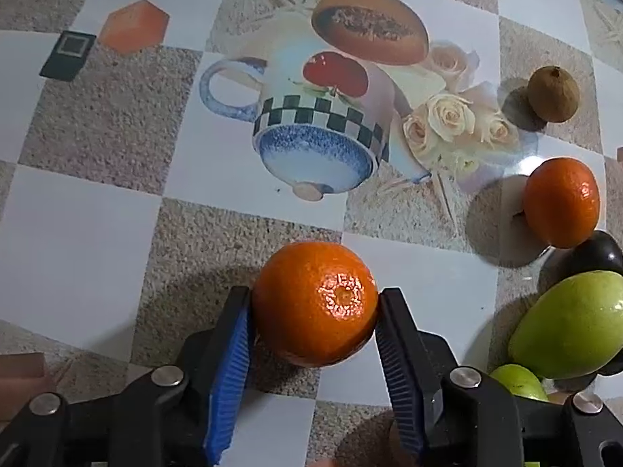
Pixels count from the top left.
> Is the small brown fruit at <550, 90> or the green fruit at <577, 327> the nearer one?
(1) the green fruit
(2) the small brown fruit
1
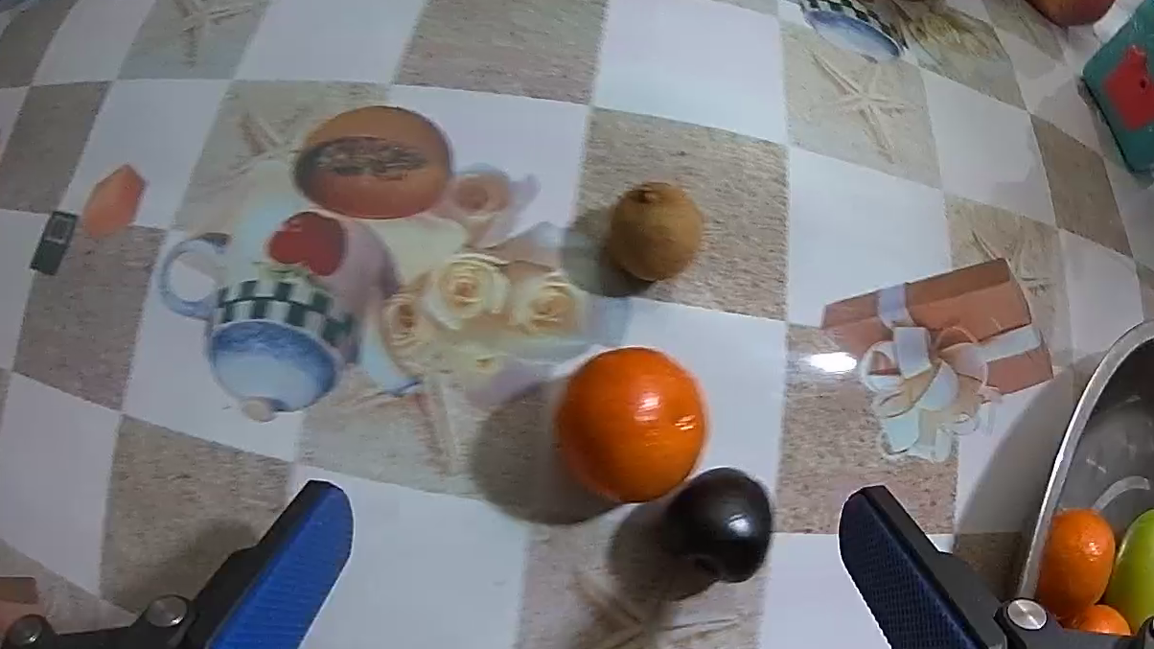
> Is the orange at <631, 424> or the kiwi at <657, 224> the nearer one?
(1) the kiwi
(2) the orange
2
